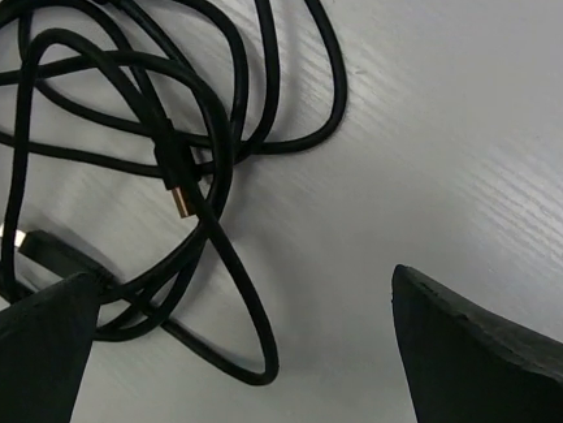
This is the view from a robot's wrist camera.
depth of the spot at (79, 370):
13.0 centimeters.
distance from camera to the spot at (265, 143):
20.7 centimeters.
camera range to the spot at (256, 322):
19.9 centimeters.
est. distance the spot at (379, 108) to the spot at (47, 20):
15.5 centimeters.
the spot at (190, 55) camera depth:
21.5 centimeters.
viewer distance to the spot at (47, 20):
22.9 centimeters.
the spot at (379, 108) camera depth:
20.0 centimeters.
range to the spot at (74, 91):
22.9 centimeters.
